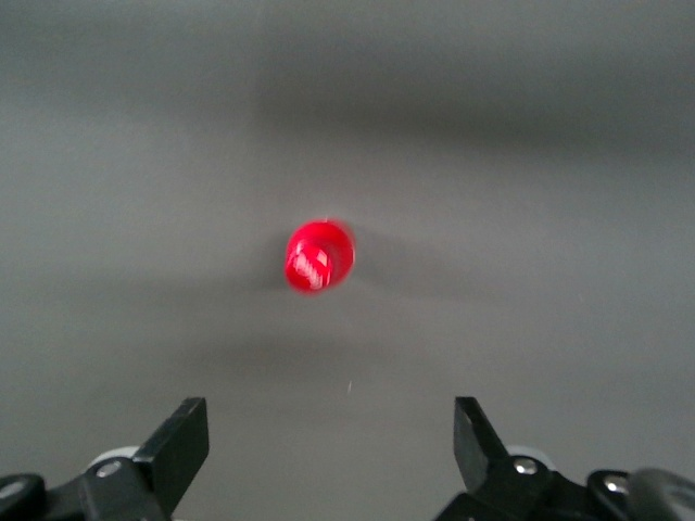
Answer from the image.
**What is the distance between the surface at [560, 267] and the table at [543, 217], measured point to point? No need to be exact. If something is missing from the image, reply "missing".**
roughly 55 mm

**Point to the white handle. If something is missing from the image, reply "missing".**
missing

